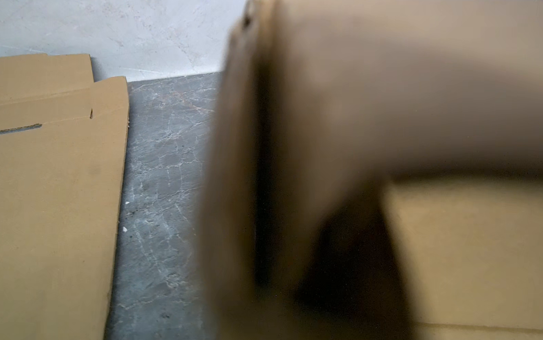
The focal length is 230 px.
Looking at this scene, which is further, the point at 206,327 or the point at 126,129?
the point at 126,129

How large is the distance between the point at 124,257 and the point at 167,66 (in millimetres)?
273

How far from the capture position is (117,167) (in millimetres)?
208

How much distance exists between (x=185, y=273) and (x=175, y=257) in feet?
0.048

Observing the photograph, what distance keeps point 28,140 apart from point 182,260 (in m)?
0.220

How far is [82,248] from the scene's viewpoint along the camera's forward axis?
0.535 feet

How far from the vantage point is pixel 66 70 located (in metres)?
0.275

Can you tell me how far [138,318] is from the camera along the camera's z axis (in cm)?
14.2

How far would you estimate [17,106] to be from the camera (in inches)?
10.04

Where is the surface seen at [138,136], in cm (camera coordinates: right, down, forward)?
(-14.8, -3.5, 24.1)

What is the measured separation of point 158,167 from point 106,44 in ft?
0.682

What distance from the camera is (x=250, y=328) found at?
76 millimetres

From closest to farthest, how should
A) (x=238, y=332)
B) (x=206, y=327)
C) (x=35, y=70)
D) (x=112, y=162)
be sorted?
(x=238, y=332) → (x=206, y=327) → (x=112, y=162) → (x=35, y=70)

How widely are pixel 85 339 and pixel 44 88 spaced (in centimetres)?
29.4

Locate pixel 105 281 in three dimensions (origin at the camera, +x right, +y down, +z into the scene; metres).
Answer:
(-0.116, 0.072, 0.151)

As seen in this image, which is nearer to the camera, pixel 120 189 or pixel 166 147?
pixel 120 189

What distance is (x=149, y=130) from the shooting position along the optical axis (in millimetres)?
248

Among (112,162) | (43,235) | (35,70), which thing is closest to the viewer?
(43,235)

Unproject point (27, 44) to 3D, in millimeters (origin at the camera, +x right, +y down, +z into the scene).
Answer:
(-313, -149, 266)

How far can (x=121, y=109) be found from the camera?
0.832ft

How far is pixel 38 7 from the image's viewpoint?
248 millimetres

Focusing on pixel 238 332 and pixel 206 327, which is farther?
pixel 206 327

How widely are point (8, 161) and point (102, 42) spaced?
0.585ft
